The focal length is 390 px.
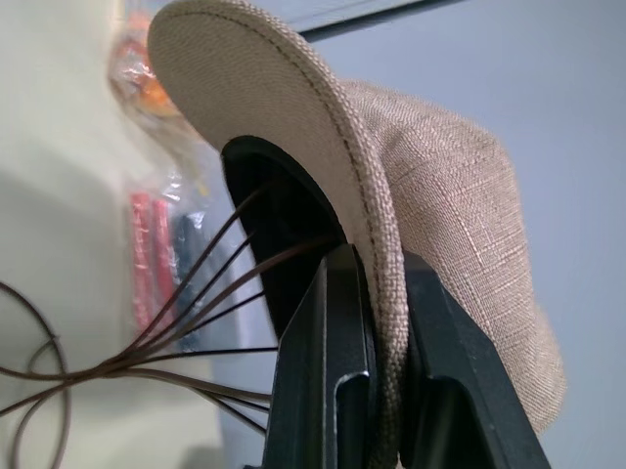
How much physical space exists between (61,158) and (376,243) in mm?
390

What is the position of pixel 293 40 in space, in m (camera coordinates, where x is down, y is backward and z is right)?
(-0.040, -0.079, -0.003)

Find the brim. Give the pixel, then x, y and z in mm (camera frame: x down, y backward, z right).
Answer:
(377, 294), at (10, -66, 12)

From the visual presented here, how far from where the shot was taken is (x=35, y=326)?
27.5cm

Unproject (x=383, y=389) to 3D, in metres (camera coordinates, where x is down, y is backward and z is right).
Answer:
(0.025, -0.062, 0.012)

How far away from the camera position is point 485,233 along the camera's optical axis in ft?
0.345

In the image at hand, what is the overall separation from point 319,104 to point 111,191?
40.1 cm

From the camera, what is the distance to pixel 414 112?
0.128 metres

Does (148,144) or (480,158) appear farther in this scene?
(148,144)

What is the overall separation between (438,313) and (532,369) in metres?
0.061

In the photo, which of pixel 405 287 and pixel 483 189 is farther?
pixel 483 189

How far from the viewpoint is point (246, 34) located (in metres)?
0.089

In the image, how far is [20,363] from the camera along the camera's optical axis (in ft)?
0.827

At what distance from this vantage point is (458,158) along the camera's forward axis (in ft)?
0.369

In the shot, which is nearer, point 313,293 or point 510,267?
point 313,293

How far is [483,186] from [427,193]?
0.068 ft

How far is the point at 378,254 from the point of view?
67 mm

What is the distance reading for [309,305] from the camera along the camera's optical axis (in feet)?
0.223
